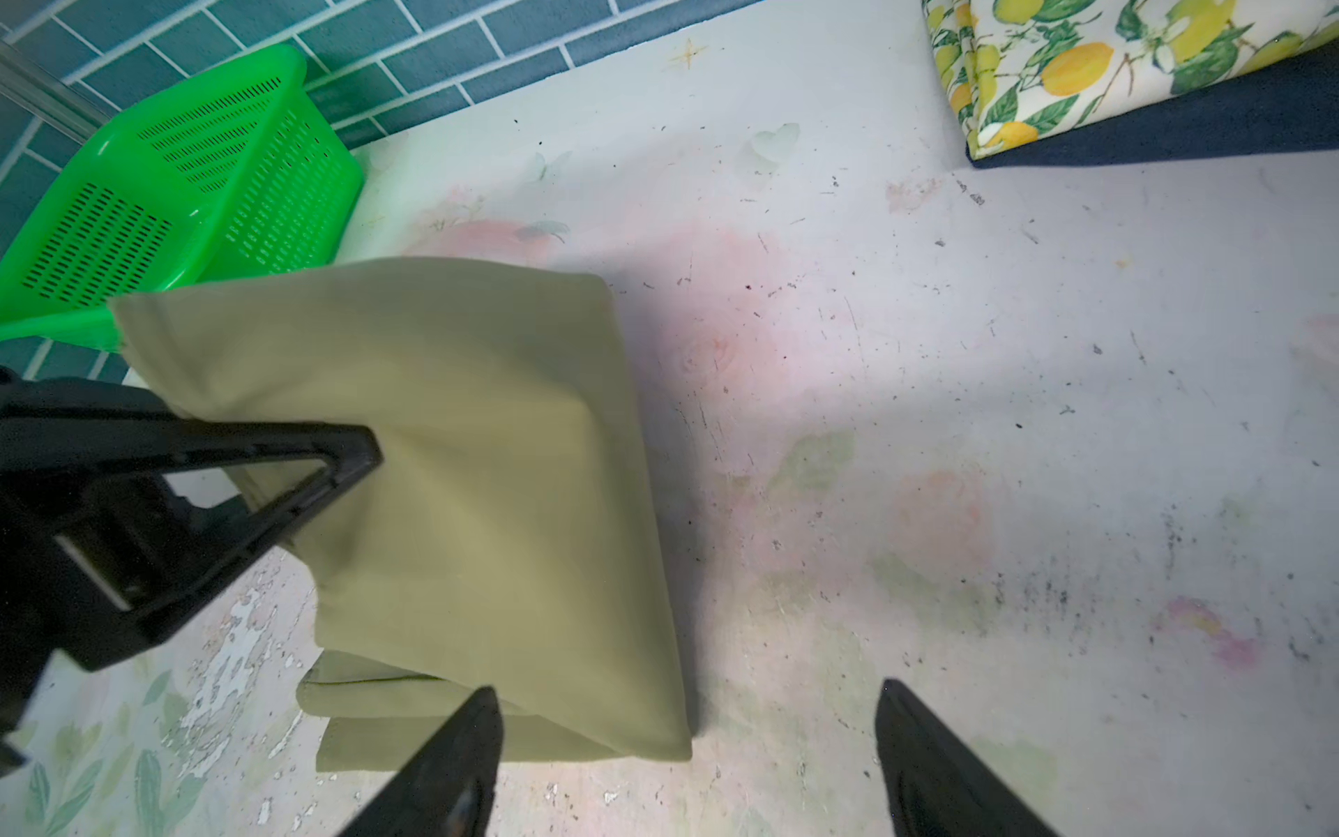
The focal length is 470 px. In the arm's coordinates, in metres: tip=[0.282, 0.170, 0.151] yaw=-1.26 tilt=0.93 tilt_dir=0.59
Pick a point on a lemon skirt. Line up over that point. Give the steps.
Lemon skirt: pixel (1086, 64)
Where the gripper would land: (780, 674)
Gap right in the image: about 0.164 m
Gap up in the image: about 0.238 m
Image right, in the arm's axes = (cos(yaw), sin(yaw)) = (cos(-1.26), sin(-1.26)) = (0.306, -0.952)
Image up, in the arm's axes = (-sin(yaw), cos(yaw)) = (0.952, 0.306)
Move = gap right * image right + gap up * image up = 0.164 * (0.306, -0.952) + 0.238 * (0.952, 0.306) = (0.277, -0.083) m
Target = tip + move = (0.282, 0.170) + (0.277, -0.083) = (0.559, 0.087) m
Length of the move = sqrt(0.277^2 + (-0.083)^2) = 0.289 m
Already lined up (within 0.02 m)? 0.289 >= 0.02, so no
